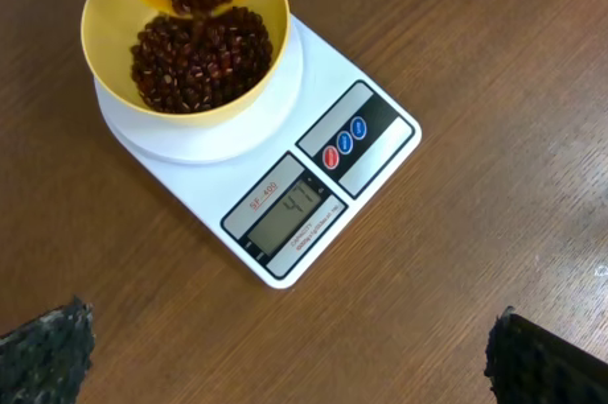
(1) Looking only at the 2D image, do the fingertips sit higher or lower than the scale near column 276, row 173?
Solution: lower
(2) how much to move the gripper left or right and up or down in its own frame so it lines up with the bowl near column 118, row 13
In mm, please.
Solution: 111 left; 49 up
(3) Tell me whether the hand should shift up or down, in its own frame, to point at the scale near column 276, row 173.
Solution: down
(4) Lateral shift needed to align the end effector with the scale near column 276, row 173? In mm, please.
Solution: 13 left
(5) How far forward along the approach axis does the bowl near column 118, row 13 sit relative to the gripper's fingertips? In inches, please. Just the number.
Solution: 8.5
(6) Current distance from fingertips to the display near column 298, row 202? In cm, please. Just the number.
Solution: 19.3
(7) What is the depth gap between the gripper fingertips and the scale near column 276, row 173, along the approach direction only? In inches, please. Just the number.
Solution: 7.5
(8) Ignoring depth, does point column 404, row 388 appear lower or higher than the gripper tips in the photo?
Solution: lower
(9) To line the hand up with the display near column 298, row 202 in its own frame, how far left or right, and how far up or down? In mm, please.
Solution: 1 right; 67 down
